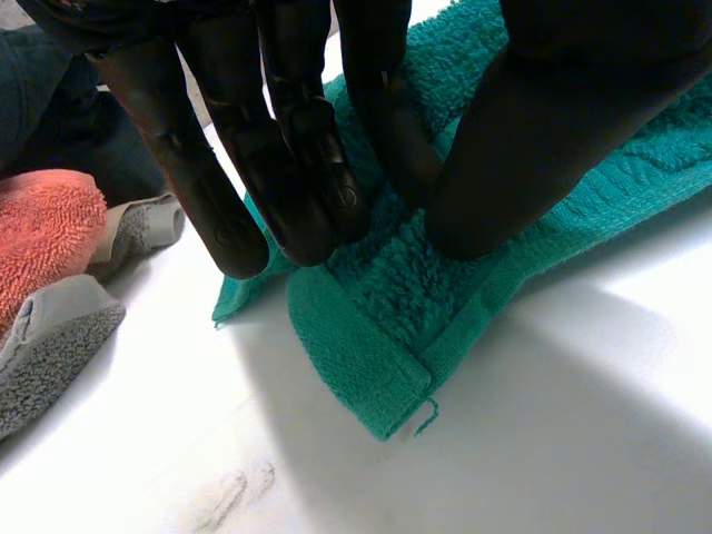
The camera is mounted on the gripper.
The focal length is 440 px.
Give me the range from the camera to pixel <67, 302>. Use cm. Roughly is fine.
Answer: 20 cm
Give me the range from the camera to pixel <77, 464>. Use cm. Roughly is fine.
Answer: 16 cm
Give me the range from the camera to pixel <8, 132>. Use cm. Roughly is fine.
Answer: 22 cm
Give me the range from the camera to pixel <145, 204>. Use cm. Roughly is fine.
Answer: 29 cm
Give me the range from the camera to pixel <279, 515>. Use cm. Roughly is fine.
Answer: 12 cm
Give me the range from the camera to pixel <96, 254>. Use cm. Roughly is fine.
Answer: 27 cm
